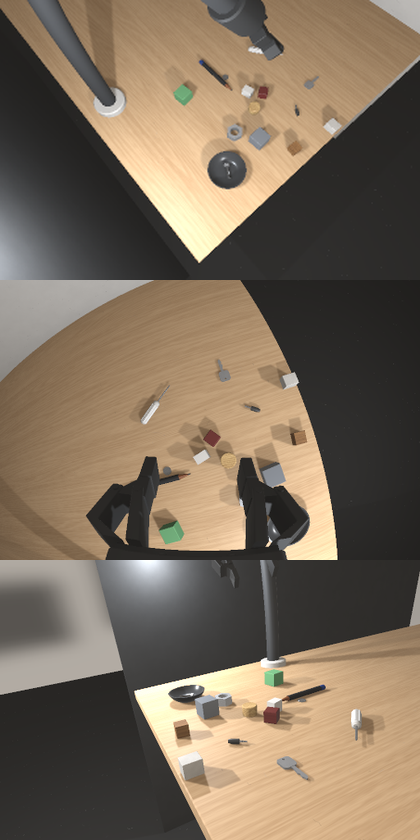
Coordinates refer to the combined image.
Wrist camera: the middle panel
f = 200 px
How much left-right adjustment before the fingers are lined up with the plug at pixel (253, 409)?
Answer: 11.5 centimeters right.
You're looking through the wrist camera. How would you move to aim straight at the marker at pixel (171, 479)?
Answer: 5.5 centimeters left; 20.4 centimeters down.
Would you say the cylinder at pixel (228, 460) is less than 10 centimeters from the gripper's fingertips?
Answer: No.
